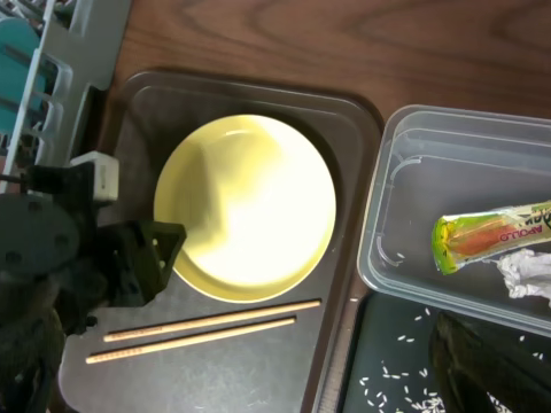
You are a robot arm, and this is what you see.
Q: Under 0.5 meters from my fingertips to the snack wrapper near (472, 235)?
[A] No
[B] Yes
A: B
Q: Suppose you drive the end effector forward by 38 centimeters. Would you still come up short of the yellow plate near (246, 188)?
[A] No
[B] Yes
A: A
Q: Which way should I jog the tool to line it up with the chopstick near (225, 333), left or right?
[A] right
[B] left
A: B
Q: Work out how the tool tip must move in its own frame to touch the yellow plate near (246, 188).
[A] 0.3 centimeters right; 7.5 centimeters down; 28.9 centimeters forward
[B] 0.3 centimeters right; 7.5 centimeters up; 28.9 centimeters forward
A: A
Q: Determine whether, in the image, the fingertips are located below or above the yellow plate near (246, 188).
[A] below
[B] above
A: A
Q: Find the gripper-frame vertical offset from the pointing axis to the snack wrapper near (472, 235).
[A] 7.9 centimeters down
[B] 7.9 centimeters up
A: A
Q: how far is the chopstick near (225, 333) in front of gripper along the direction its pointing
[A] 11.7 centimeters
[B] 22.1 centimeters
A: B
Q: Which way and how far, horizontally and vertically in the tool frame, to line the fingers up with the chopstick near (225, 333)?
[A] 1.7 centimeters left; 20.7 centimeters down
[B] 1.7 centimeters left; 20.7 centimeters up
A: A
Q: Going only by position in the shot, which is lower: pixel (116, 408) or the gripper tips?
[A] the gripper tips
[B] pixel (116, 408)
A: B
